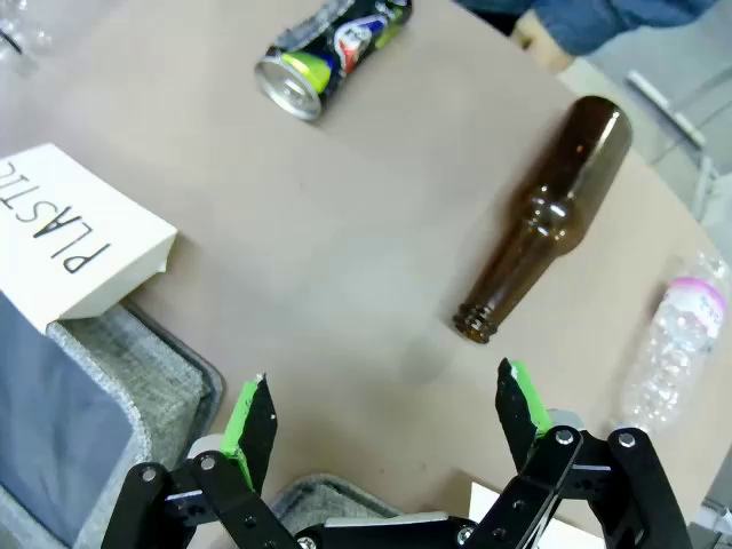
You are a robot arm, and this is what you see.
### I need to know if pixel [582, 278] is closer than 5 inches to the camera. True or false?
false

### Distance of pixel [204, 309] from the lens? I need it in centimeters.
24.2 centimeters

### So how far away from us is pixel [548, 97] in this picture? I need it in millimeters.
287 millimeters

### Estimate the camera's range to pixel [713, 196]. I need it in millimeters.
1317 millimeters

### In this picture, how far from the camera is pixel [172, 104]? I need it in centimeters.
25.2 centimeters

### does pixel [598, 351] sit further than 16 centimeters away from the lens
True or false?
true

